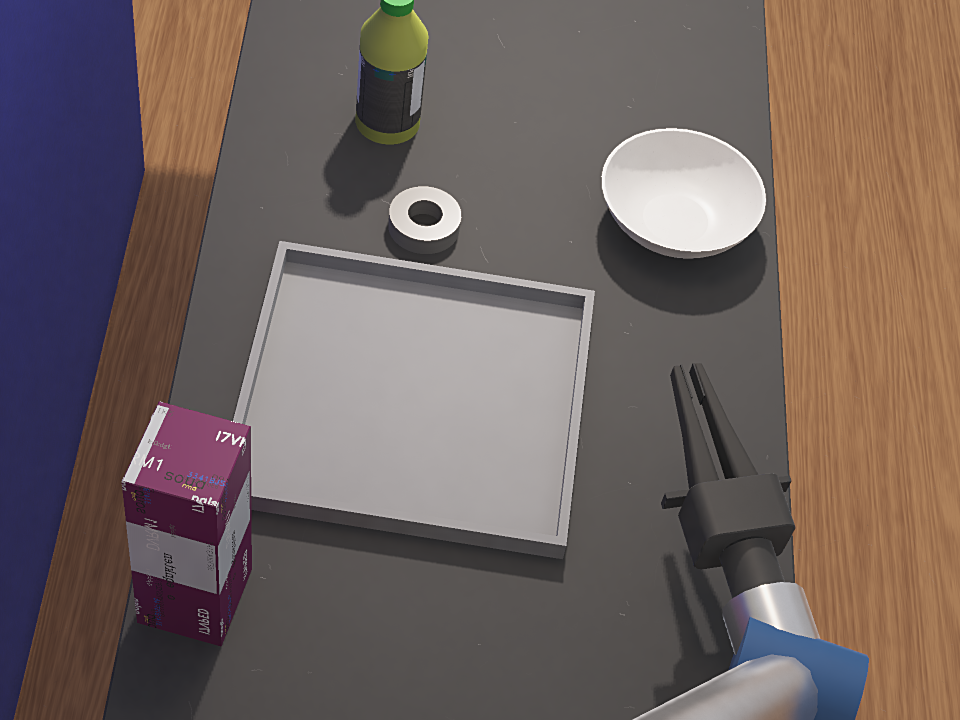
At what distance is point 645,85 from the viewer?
1.797m

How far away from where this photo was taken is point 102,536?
231.3 cm

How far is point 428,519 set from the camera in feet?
4.728

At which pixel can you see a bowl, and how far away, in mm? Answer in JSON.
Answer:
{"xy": [682, 192], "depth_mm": 1707}

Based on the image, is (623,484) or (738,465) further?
(623,484)

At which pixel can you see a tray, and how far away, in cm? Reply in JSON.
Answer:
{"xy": [417, 399], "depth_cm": 153.3}

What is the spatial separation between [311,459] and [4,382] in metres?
0.560

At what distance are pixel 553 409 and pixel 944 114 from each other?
5.328 feet

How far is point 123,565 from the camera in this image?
229.1cm

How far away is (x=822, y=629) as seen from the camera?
7.653 feet

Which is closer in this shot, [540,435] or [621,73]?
[540,435]

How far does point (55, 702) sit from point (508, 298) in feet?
2.964

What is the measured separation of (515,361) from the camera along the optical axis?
1568 millimetres

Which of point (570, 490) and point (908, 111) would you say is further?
point (908, 111)

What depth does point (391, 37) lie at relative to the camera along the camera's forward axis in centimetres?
161.9

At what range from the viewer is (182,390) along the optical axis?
1.519 meters

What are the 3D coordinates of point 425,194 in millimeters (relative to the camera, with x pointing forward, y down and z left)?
(1655, -152, 50)

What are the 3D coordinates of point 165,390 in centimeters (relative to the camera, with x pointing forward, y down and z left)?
(246.0, 4.2, 42.9)

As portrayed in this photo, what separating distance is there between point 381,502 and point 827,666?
0.392m
